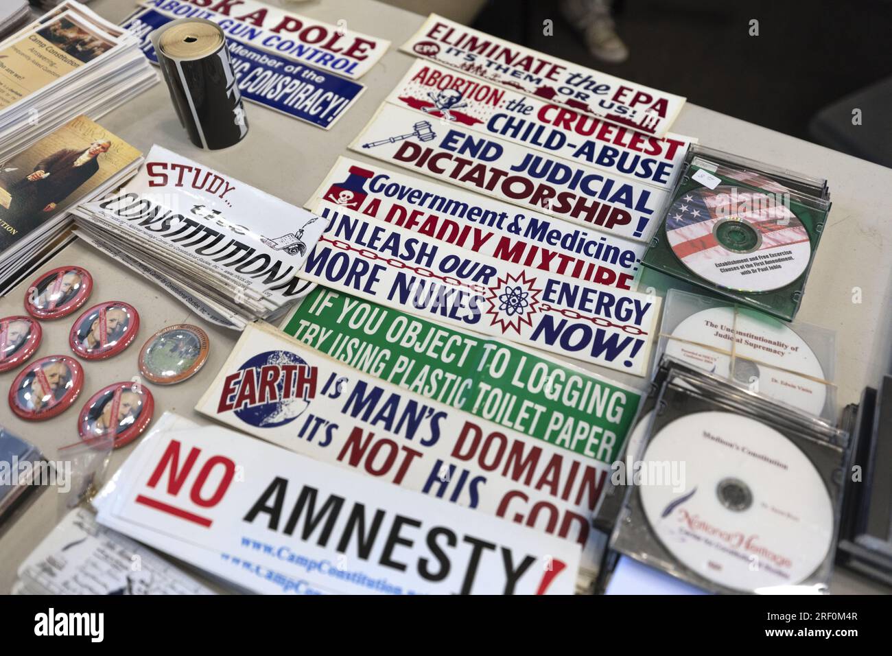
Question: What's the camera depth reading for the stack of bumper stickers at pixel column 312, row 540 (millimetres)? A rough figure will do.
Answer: approx. 575 millimeters

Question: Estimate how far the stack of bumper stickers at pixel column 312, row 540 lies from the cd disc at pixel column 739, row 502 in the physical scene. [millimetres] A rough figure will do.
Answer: approx. 252 millimeters

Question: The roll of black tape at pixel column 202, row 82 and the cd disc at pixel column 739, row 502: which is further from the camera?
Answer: the roll of black tape

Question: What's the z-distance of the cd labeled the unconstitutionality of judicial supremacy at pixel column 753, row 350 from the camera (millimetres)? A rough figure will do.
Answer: approx. 653 millimeters

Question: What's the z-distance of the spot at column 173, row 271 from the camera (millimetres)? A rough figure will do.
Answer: approx. 687 millimeters

